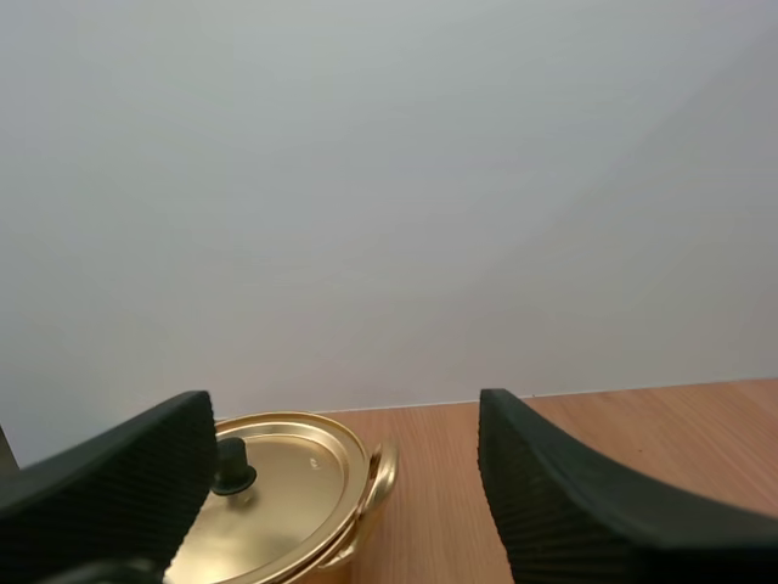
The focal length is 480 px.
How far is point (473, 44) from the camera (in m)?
0.40
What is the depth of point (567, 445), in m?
0.08
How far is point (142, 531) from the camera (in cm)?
8.7
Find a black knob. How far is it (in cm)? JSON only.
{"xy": [236, 475], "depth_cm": 28.0}
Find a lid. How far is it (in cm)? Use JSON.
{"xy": [274, 510], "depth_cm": 26.8}
